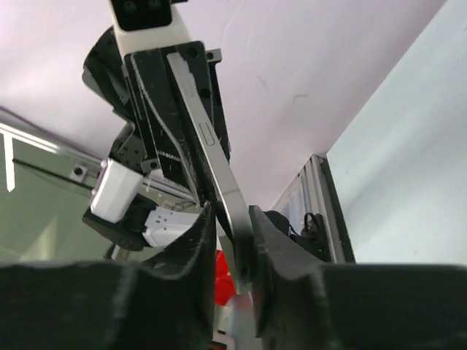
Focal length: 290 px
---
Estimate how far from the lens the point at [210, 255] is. about 82 mm
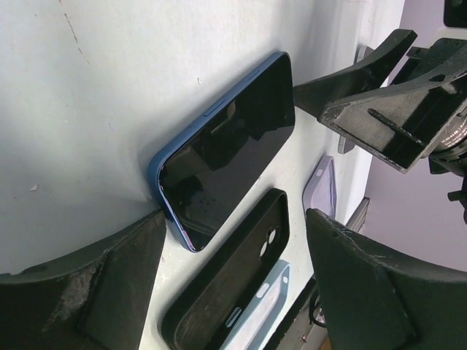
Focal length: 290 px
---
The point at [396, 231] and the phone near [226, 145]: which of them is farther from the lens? the point at [396, 231]
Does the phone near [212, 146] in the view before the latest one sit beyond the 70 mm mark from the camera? yes
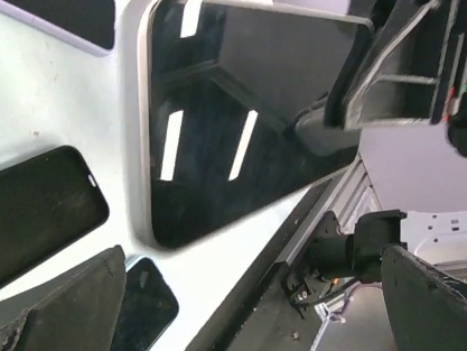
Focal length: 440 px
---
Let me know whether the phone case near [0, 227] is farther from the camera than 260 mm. yes
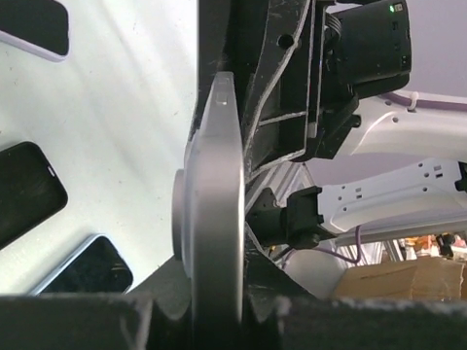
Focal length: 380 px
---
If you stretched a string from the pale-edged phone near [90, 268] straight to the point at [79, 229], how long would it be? about 44 mm
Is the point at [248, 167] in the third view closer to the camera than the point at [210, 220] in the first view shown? no
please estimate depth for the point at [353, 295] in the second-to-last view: about 724 mm
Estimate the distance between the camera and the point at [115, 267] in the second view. about 91 mm
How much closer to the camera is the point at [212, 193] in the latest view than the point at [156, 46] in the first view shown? 152 mm
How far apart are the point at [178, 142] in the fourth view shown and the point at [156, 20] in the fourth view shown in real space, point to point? about 199 mm
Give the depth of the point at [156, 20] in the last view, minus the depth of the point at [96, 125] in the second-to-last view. 171 mm
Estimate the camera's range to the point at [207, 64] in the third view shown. about 134 mm
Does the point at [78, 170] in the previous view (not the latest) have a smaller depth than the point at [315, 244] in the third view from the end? no
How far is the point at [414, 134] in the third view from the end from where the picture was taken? about 207 mm
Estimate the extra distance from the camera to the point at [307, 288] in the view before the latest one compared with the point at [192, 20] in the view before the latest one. about 484 mm
